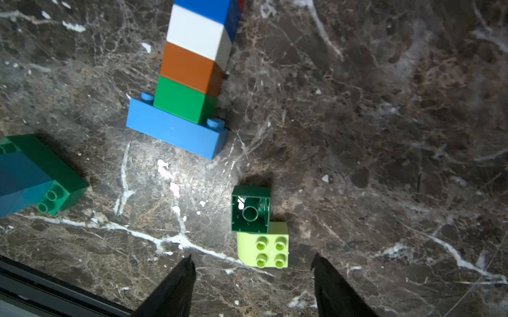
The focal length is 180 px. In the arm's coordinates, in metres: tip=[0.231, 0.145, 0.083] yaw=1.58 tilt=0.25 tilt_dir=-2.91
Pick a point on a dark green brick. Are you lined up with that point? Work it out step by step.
Dark green brick: pixel (250, 210)
Going straight down, the gripper lands at: (256, 213)
Error right in the picture ≈ -0.005 m
Error up in the picture ≈ 0.000 m
Picture right, in the arm's axes = (cos(yaw), sin(yaw)) = (cos(1.58), sin(1.58)) = (-0.009, 1.000)
Picture up, in the arm's axes = (-sin(yaw), cos(yaw)) = (-1.000, -0.009)
Move = error right × picture right + error up × picture up = -0.005 × (-0.009, 1.000) + 0.000 × (-1.000, -0.009) = (0.000, -0.005) m
New position = tip + move = (0.231, 0.145) + (0.000, -0.005) = (0.231, 0.140) m
Distance to move = √(0.000² + (-0.005)²) = 0.005 m
Lined up (within 0.02 m)? 0.005 < 0.02, so yes
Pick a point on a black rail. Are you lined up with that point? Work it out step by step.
Black rail: pixel (41, 276)
Going straight down, the gripper lands at: (256, 213)
Error right in the picture ≈ -0.247 m
Error up in the picture ≈ -0.096 m
Picture right, in the arm's axes = (cos(yaw), sin(yaw)) = (cos(1.58), sin(1.58)) = (-0.009, 1.000)
Picture up, in the arm's axes = (-sin(yaw), cos(yaw)) = (-1.000, -0.009)
Move = error right × picture right + error up × picture up = -0.247 × (-0.009, 1.000) + (-0.096) × (-1.000, -0.009) = (0.098, -0.246) m
New position = tip + move = (0.231, 0.145) + (0.098, -0.246) = (0.329, -0.101) m
Distance to move = √(0.098² + (-0.246)²) = 0.265 m
Lined up (within 0.02 m)? 0.265 ≥ 0.02, so no
